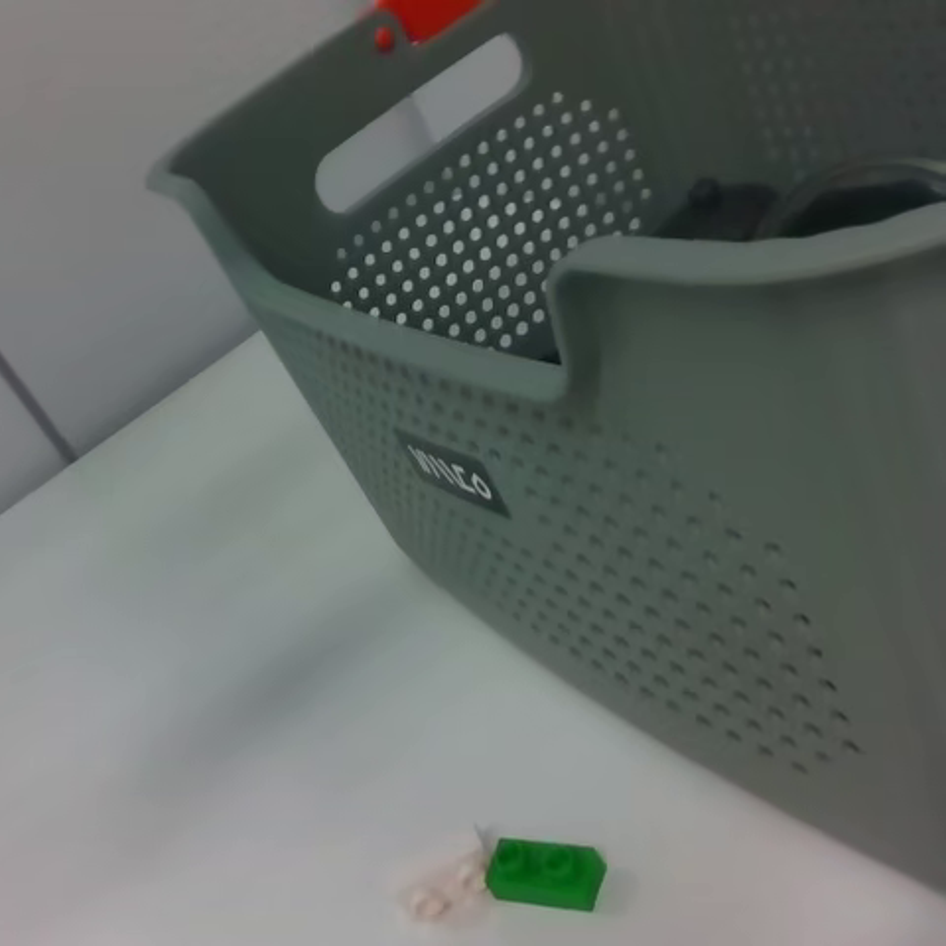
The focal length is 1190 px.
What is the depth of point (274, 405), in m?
0.705
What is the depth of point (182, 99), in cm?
76.2
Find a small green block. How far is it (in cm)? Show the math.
Pixel: (533, 872)
Edges: (488, 867), (602, 881)
Span in pixels = √((602 - 488)² + (881 - 867)²) = 115 px
True span ≈ 3.3 cm
Depth = focal length × true span / span in pixels = 1190 × 3.3 / 115 = 34.1 cm
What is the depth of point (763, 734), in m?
0.300
